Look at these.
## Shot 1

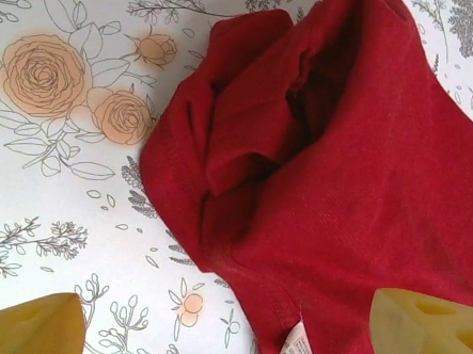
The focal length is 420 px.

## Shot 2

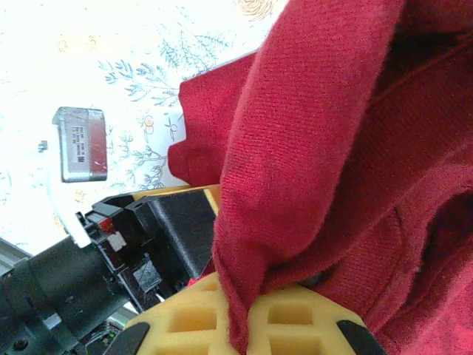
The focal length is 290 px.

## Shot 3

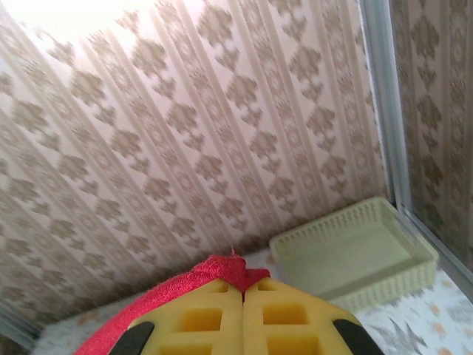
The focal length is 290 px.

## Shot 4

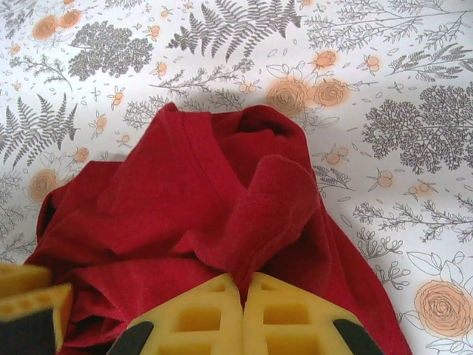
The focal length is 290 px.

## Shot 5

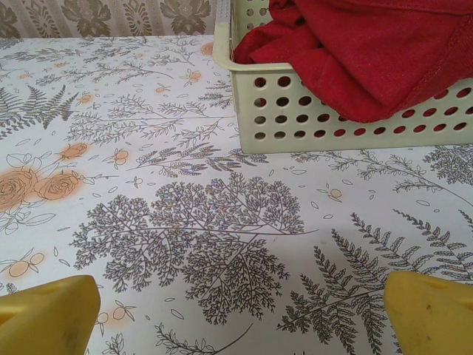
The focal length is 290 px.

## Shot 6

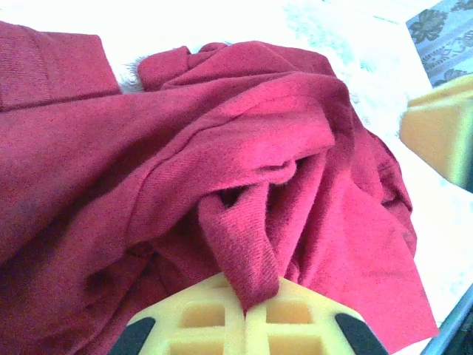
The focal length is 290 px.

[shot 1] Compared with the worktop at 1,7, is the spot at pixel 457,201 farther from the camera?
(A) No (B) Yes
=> (B)
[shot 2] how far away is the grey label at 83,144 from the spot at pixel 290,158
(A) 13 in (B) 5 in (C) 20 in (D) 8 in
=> (B)
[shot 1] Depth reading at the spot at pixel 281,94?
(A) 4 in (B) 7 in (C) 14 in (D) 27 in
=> (B)
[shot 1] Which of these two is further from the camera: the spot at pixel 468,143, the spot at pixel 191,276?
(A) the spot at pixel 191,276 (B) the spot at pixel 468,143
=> (B)
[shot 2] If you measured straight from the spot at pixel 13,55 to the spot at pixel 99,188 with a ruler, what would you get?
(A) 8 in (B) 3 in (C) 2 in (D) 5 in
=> (A)
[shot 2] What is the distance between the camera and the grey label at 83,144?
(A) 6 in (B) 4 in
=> (A)
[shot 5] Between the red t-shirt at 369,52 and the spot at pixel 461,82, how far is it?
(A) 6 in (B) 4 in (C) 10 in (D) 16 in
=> (B)
